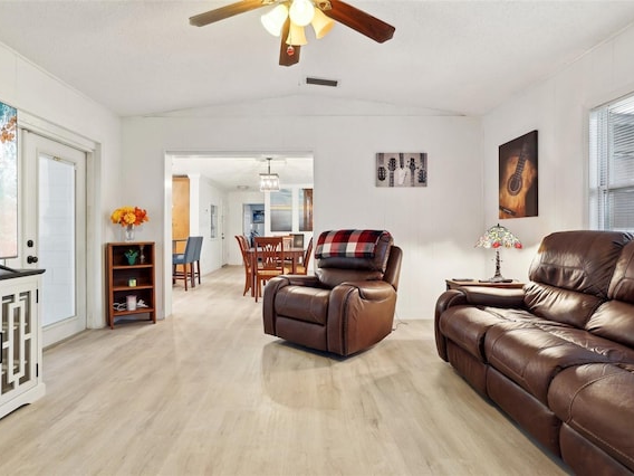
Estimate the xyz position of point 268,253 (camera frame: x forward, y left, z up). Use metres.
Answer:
(5.70, 0.73, -0.23)

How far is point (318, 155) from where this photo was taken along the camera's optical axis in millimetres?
4510

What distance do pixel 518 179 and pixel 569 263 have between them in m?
1.57

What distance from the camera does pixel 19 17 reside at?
7.84 ft

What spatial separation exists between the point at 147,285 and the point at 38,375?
2022 mm

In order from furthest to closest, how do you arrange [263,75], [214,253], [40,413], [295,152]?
[214,253]
[295,152]
[263,75]
[40,413]

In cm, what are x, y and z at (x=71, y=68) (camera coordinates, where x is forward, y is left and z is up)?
(314, 205, 141)

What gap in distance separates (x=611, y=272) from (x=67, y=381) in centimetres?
347

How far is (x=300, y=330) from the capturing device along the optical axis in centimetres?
322

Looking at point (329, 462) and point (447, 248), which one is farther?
point (447, 248)

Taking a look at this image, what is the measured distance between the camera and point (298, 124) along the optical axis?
177 inches

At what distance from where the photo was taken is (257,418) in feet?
6.83

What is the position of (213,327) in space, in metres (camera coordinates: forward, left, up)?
(4.09, 1.11, -0.97)

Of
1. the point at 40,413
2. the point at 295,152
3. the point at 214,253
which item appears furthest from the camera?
the point at 214,253

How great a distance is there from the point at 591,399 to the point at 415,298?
3209 millimetres

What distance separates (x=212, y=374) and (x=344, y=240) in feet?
5.62

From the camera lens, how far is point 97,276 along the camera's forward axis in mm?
3990

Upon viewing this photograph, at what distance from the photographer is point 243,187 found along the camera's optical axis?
35.4 ft

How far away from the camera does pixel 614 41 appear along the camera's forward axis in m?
2.67

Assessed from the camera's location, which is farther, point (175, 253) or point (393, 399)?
point (175, 253)

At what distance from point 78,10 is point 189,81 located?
1323 mm

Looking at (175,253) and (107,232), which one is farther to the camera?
(175,253)

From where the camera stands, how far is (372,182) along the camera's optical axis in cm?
455
